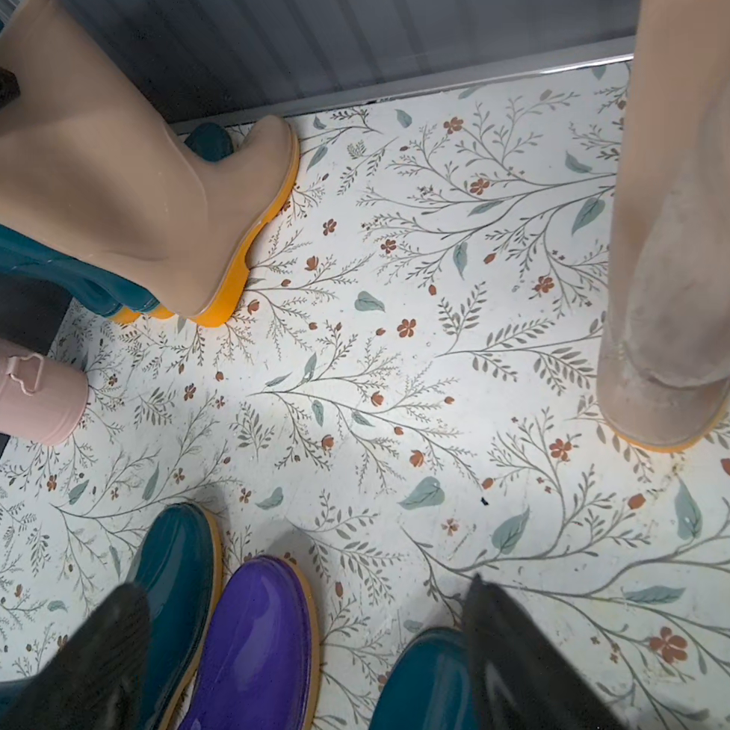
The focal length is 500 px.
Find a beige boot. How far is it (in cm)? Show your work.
Location: (78, 167)
Opposite edges: (13, 102), (252, 239)
Size in the image = sqrt((252 - 13)^2 + (239 - 102)^2) = 275 px
Actual size: about 22.6 cm
Depth = focal length * actual size / size in the image = 500 * 22.6 / 275 = 41.1 cm
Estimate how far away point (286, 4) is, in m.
0.52
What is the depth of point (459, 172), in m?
0.45
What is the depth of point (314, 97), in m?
0.61
